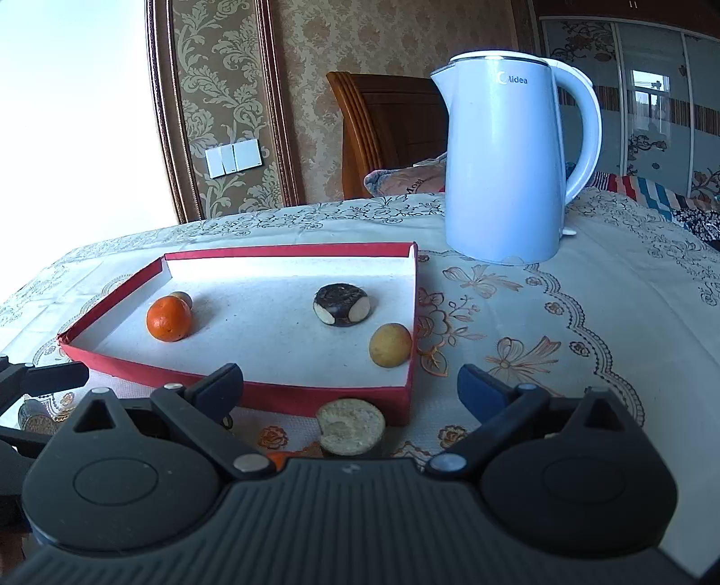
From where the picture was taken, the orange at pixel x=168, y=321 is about two hundred sixty-three millimetres away.
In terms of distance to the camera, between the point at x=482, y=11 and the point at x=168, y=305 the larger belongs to the point at x=482, y=11.
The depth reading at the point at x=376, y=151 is one thousand one hundred sixty-nine millimetres.
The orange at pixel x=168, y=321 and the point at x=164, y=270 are one hundred fifty-five millimetres apart.
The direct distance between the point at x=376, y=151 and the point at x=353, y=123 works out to one hundred forty-three millimetres.
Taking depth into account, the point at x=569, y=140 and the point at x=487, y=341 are three thousand five hundred sixty-eight millimetres apart.
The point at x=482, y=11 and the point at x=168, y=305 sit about two thousand four hundred seventy-five millimetres from each other.
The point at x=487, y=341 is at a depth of two hundred thirty-three millimetres.
